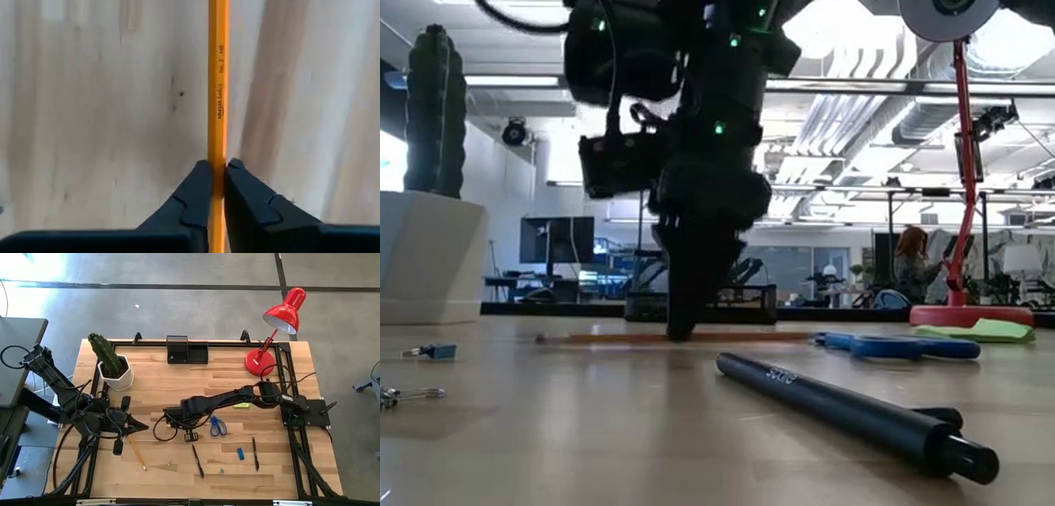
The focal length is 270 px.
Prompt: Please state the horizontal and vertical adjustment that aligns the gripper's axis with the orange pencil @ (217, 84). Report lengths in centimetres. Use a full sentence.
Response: Getting the TCP in line with the orange pencil @ (217, 84) takes 0 centimeters to the left and 4 centimeters up.

